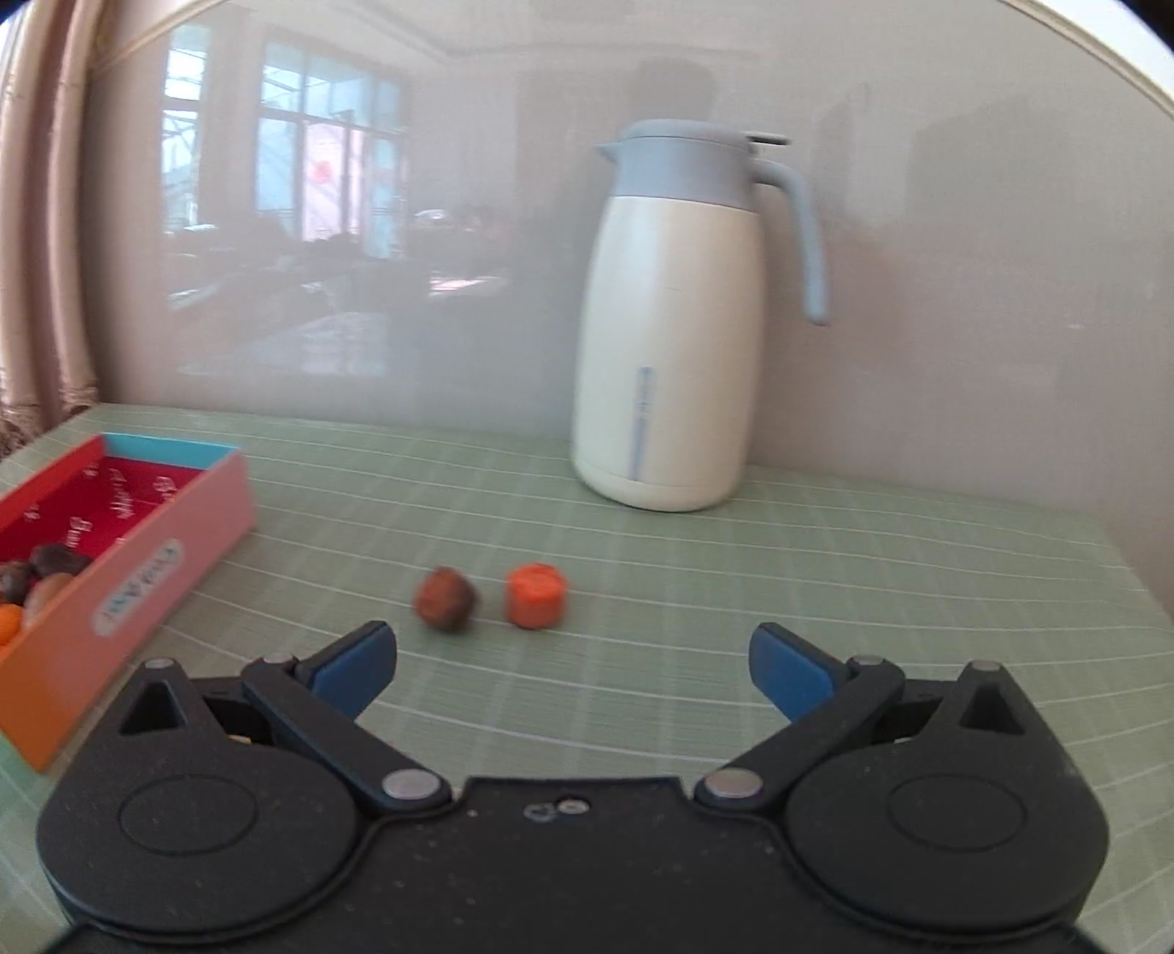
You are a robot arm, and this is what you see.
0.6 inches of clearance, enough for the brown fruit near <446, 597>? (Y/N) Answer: N
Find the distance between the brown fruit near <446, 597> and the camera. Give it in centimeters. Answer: I'd estimate 24.9 centimeters.
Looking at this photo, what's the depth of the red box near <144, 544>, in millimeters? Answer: That's 218 millimeters.
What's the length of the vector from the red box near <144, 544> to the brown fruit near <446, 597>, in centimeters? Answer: roughly 16.8 centimeters
